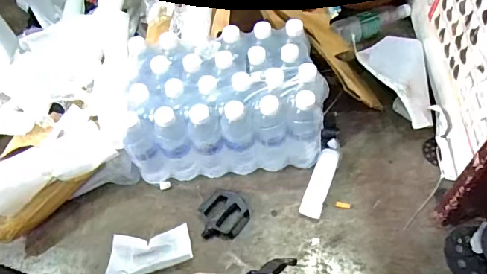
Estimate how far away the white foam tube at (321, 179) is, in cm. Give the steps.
Edge pixels: (330, 148), (308, 217)
Real size ≈ 14.7 cm
Apparent size = √((330 - 308)² + (217 - 148)²) = 72 px
Focal length ≈ 430 px
Distance = focal length × real size / apparent size = 430 × 14.7 / 72 = 87.8 cm
